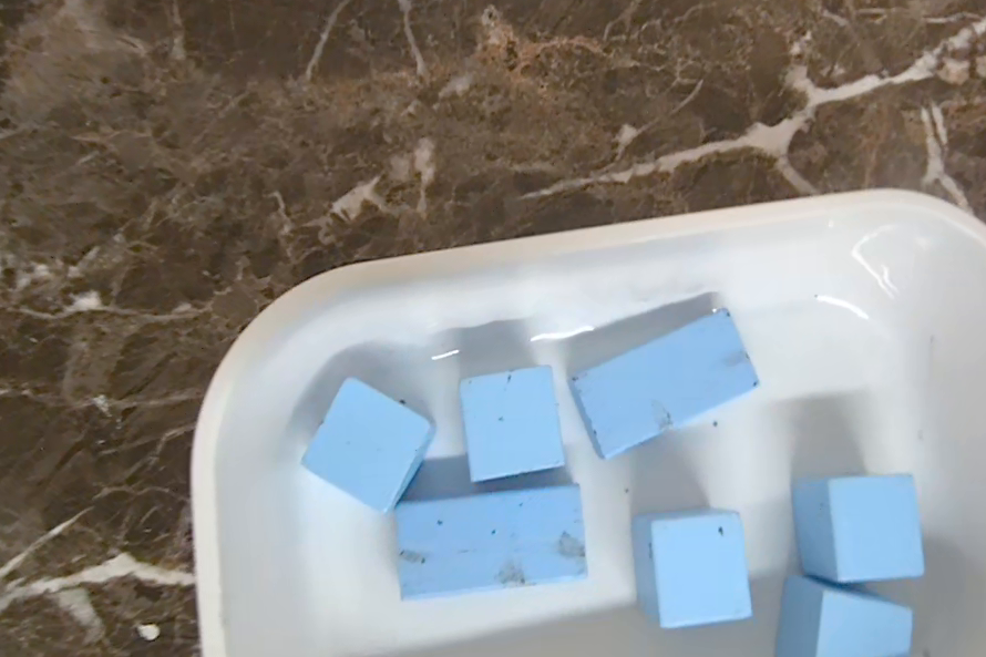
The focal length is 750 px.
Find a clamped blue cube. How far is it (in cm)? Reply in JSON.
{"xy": [860, 526], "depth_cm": 23.6}
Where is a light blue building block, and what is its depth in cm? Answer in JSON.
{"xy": [845, 633], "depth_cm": 23.0}
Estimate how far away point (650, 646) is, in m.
0.252
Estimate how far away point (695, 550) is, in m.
0.230
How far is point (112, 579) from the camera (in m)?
0.243
